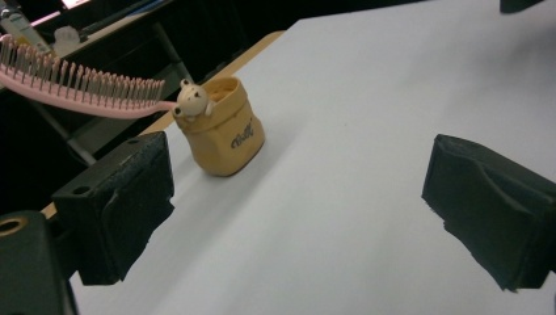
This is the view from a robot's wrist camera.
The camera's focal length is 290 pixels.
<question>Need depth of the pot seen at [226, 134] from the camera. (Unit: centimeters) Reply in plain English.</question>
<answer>The distance from the camera to the pot seen at [226, 134] is 27.9 cm.</answer>
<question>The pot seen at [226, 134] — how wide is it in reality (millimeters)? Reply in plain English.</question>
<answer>A grasp on the pot seen at [226, 134] requires a jaw opening of about 71 mm.</answer>
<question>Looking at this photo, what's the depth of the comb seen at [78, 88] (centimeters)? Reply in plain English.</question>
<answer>From the lens, the comb seen at [78, 88] is about 20.9 cm away.</answer>
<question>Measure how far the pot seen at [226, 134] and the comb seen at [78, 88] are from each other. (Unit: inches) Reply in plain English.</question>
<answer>The straight-line distance between the pot seen at [226, 134] and the comb seen at [78, 88] is 4.8 in.</answer>
